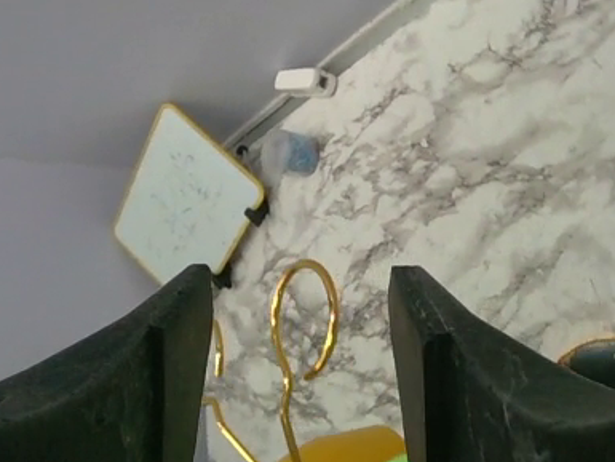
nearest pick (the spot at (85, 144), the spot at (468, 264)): the spot at (468, 264)
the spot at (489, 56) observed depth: 58 centimetres
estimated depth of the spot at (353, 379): 73 centimetres
